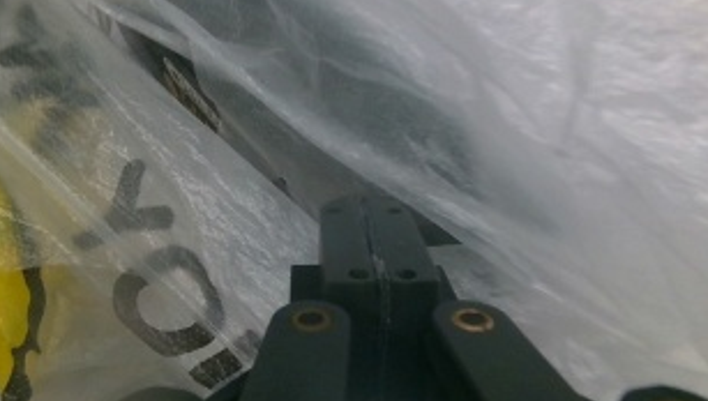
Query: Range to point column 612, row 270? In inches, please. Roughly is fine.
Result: 7 inches
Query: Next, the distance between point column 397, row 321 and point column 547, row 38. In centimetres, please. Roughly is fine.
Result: 19 centimetres
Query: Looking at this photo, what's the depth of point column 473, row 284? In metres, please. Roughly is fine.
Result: 0.18 metres
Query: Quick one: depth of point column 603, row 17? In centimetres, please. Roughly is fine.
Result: 24 centimetres
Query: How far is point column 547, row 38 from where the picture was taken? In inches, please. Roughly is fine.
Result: 9 inches
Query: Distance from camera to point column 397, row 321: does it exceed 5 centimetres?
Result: yes
